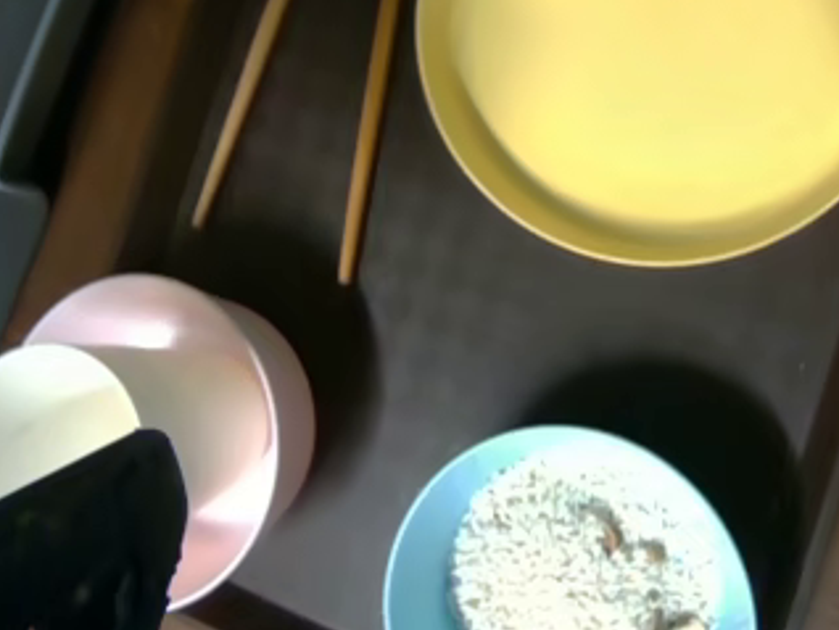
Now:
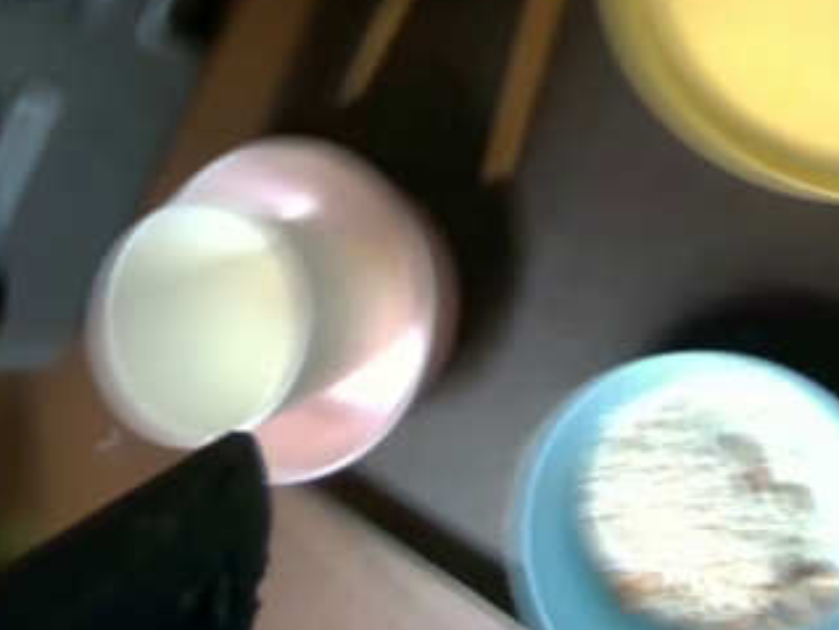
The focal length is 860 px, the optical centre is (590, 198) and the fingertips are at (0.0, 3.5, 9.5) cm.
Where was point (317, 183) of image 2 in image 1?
[166, 310]
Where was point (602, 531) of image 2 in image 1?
[472, 615]
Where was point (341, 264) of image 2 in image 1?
[197, 386]
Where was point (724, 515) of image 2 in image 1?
[583, 581]
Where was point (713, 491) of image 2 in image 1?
[571, 560]
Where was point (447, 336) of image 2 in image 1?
[307, 444]
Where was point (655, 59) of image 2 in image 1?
[477, 155]
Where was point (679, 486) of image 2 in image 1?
[538, 560]
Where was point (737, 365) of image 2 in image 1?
[582, 436]
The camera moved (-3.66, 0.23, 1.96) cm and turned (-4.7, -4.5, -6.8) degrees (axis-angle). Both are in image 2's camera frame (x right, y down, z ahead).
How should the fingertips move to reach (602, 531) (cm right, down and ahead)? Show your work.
Match in image 1: (472, 615)
Lens distortion: small
Corrected for the turn = (472, 615) rotated by (4.7, 4.5, 6.8) degrees = (501, 516)
Shift in x = 501 − 602 = -101 px
Pixels from centre = 501 − 590 = -89 px
Depth = (focal length × move right − pixels from centre × move ahead) / shift = (860 × (-3.66) − (-89) × 1.96) / (-101) = (-3147.6 − (-174.44)) / (-101) = -2973.16 / (-101) = 29.4 cm
Right of the camera = (x − centre x) × depth / focal length = (602 − 590) × 29.4 / 860 = 0.4 cm
Down from the camera = (y − centre y) × depth / focal length = (531 − 198) × 29.4 / 860 = 11.4 cm
From the fingertips = (right, down, depth) − fingertips = (0.4, 11.4, 29.4) − (0.0, 3.5, 9.5) = (0.4, 7.9, 19.9) cm
Between the fingers? no
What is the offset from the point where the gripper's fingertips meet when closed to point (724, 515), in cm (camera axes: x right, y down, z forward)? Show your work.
Match in image 1: (583, 581)
Lens distortion: small
Corrected for the turn = (583, 581) rotated by (4.7, 4.5, 6.8) degrees = (610, 500)
Shift in x = 610 − 724 = -114 px
Pixels from centre = 610 − 590 = 20 px
Depth = (focal length × move right − pixels from centre × move ahead) / shift = (860 × (-3.66) − 20 × 1.96) / (-114) = (-3147.6 − 39.2) / (-114) = -3186.8 / (-114) = 28.0 cm
Right of the camera = (x − centre x) × depth / focal length = (724 − 590) × 28.0 / 860 = 4.4 cm
Down from the camera = (y − centre y) × depth / focal length = (515 − 198) × 28.0 / 860 = 10.3 cm
From the fingertips = (right, down, depth) − fingertips = (4.4, 10.3, 28.0) − (0.0, 3.5, 9.5) = (4.4, 6.8, 18.5) cm
Between the fingers? no
